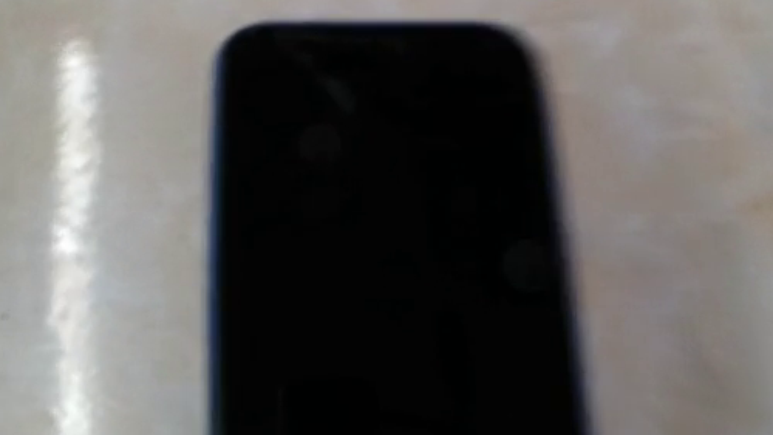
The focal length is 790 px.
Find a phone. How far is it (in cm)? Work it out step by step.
Position in the image: (393, 341)
Endpoints: (214, 253), (563, 253)
Size in the image = 563 - 214 = 349 px
Actual size ~ 6.9 cm
Depth = focal length * actual size / size in the image = 790 * 6.9 / 349 = 15.6 cm
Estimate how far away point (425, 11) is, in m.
0.186
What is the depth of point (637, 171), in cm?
17.6
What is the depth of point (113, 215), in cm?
15.6
